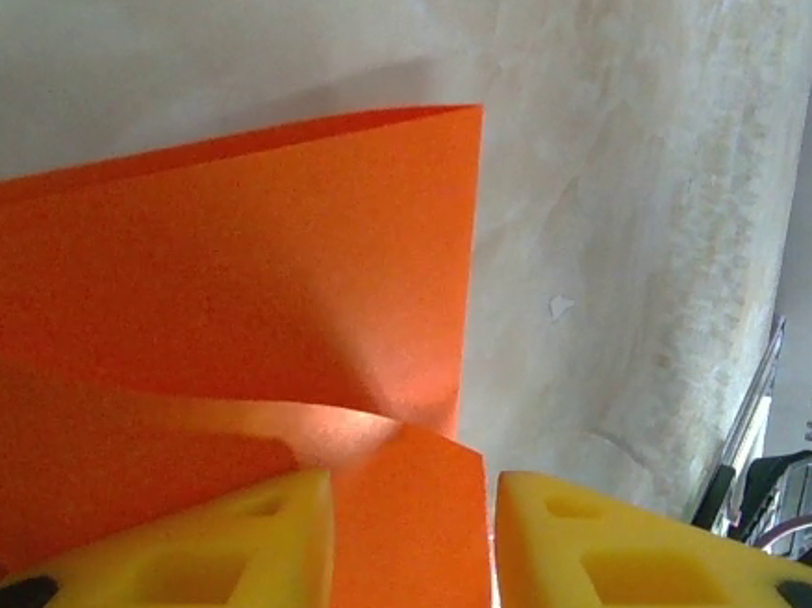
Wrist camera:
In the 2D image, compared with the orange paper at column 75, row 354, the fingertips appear lower.
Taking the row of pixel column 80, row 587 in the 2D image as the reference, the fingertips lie above it.
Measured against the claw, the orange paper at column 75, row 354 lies left.
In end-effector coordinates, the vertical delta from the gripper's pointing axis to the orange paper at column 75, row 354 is 3cm up.
